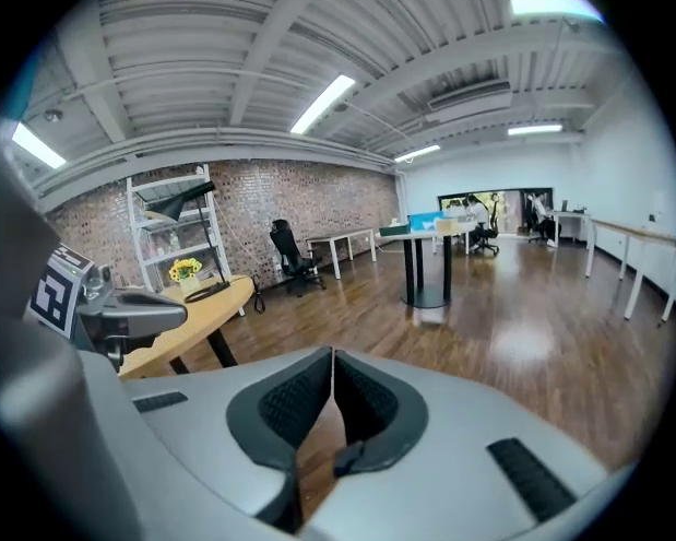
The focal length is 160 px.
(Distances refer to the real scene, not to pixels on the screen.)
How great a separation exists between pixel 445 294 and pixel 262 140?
3.464m

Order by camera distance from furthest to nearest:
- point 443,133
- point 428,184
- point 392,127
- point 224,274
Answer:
point 428,184
point 443,133
point 392,127
point 224,274

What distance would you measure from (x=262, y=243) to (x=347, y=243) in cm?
214.3

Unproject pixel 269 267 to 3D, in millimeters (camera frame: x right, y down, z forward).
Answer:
(-1270, -58, 2892)

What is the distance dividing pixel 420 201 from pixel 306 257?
14.482ft

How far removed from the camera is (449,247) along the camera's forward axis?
57.74 inches

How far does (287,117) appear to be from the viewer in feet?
7.212

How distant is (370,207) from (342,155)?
65.68 inches

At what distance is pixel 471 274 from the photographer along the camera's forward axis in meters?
2.066

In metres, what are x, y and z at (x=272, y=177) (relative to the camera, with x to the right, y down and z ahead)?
(-1.224, -1.752, 2.716)

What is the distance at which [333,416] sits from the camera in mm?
752

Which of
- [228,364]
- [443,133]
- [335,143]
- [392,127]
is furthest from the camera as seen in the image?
[443,133]

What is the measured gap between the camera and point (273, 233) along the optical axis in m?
2.260

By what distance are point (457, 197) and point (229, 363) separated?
243.96 inches

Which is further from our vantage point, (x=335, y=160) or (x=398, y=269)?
(x=335, y=160)

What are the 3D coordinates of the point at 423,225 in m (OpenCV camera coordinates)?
(0.790, -0.411, 1.406)

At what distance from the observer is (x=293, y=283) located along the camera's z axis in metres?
3.036

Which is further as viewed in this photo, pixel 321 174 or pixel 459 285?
pixel 321 174

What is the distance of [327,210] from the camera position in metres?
3.643

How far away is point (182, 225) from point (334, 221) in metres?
3.041

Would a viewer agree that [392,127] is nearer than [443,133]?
Yes

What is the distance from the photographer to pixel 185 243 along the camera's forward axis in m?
1.899

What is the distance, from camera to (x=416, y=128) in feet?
8.599
